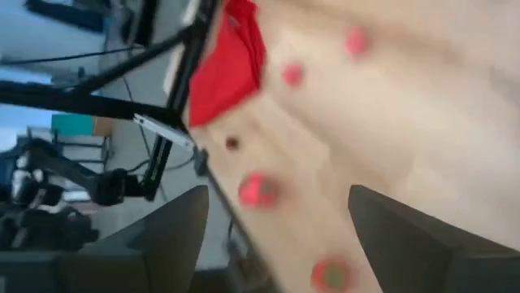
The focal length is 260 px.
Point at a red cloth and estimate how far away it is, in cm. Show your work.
Pixel: (224, 80)
Endpoints: (205, 123), (255, 20)
Apparent size = √((255 − 205)² + (123 − 20)²) = 114 px
Actual size ≈ 21.3 cm
Distance = focal length × actual size ÷ apparent size = 260 × 21.3 ÷ 114 = 48.6 cm
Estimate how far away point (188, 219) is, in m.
0.082
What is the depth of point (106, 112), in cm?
56.3
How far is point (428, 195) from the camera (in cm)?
23.0
